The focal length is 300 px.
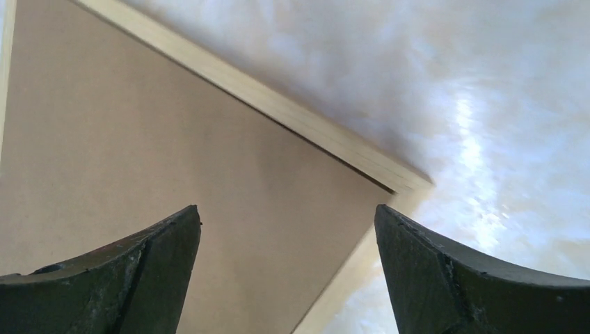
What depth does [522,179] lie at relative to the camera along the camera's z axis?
17.1 centimetres

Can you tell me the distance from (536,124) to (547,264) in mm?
85

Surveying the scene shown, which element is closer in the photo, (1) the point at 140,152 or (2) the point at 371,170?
(2) the point at 371,170

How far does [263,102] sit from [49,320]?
0.556 feet

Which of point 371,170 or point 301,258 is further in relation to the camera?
point 301,258

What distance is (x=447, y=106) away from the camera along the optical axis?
0.174m

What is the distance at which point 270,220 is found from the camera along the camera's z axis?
22.8 cm

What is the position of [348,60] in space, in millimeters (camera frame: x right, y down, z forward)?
(33, -67, 184)

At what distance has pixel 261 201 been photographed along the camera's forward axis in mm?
227

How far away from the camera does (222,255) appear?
0.251 meters

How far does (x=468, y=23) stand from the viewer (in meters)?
0.161

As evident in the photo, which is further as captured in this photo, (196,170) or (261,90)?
(196,170)

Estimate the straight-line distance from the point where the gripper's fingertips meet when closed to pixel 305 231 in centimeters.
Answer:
7.8

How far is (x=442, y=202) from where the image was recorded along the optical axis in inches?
7.38

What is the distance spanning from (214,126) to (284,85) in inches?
2.46

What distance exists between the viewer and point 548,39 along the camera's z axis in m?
0.152

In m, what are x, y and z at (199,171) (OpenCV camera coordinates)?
(-0.076, 0.002, 0.237)

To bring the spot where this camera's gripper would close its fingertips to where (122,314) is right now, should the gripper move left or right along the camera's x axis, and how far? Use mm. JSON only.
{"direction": "left", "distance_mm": 42}

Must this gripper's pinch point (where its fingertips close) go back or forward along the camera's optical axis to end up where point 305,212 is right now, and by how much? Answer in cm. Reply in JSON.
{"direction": "forward", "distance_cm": 6.9}

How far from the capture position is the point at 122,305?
0.261 ft

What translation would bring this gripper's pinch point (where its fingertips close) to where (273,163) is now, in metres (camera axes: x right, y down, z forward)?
(-0.011, -0.024, 0.067)

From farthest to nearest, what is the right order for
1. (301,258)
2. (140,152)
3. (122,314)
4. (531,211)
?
(140,152) → (301,258) → (531,211) → (122,314)

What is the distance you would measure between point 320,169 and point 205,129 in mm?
92

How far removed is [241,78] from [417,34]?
11.3cm

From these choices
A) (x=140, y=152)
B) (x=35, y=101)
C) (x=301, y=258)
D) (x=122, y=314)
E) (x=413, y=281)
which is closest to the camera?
(x=122, y=314)

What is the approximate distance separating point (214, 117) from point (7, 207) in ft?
0.939

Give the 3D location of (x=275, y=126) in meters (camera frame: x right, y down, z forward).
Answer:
(-0.014, -0.029, 0.209)
